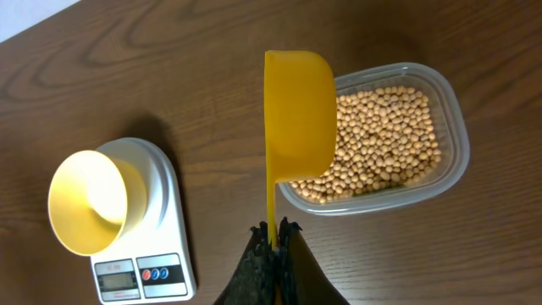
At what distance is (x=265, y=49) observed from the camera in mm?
349

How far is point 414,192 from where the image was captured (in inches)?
8.79

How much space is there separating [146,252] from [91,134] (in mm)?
211

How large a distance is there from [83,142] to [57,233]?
0.162 meters

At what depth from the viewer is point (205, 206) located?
1.177 ft

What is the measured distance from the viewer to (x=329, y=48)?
0.326m

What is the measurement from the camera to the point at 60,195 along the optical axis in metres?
0.333

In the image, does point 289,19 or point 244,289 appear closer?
point 244,289

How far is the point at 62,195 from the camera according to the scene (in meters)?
0.335

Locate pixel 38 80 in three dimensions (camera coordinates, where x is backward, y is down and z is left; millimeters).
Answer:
(-472, -122, 399)

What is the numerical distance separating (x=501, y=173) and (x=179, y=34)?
1.379ft

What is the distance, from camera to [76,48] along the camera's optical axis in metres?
0.449

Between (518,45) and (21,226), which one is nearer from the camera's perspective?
(518,45)

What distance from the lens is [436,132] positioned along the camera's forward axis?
244 mm

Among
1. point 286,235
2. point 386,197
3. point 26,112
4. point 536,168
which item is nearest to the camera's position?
point 286,235

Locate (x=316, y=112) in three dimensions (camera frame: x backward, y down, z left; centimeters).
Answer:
(-10.0, -1.4, -1.8)

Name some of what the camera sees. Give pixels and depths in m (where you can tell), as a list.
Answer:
- pale bowl (85,203): 0.354 m
- soybeans (382,135): 0.258 m
- scale (165,211): 0.348 m
- yellow scoop (298,114): 0.098 m
- clear tub (458,145)
